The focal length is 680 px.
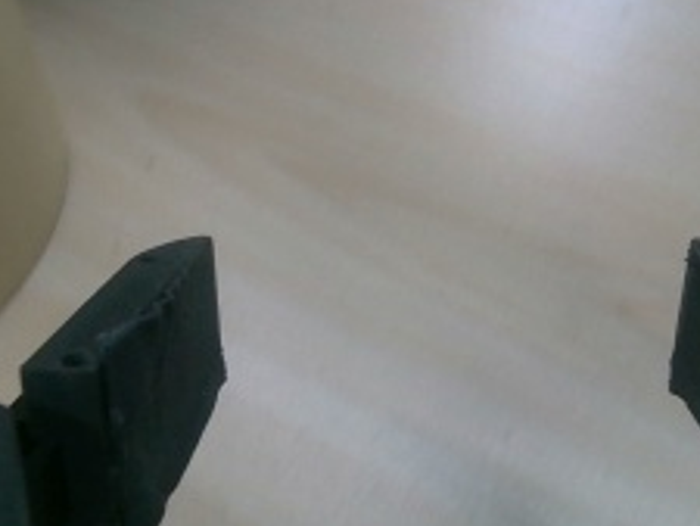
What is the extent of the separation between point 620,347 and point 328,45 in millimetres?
129

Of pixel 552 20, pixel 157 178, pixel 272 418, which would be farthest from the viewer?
pixel 552 20

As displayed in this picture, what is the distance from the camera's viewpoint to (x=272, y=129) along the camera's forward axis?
0.650 feet

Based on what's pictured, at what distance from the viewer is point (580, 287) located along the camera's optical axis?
172 millimetres

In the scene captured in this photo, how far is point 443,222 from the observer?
0.597ft

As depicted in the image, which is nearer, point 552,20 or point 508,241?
point 508,241

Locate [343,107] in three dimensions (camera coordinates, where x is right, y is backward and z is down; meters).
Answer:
(-0.002, -0.203, -0.047)

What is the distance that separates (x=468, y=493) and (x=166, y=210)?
10.5 cm

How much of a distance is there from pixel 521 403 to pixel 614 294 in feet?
0.131

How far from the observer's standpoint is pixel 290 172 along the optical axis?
190mm

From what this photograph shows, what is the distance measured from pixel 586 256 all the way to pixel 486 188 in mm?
33

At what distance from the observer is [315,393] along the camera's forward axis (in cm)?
15.8

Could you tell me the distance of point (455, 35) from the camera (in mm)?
220

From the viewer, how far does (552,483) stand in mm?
147

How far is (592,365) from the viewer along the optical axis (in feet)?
0.529

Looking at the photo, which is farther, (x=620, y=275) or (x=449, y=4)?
(x=449, y=4)

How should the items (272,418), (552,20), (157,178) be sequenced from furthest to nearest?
(552,20) → (157,178) → (272,418)

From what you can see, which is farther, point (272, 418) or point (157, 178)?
point (157, 178)

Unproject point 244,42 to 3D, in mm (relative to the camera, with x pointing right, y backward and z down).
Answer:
(-34, -217, -72)

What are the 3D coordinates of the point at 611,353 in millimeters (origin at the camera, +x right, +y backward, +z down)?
(64, -163, 22)

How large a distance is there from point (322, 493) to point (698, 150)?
0.146m

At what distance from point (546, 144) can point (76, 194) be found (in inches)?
5.25

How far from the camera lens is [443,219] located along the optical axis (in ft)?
0.599
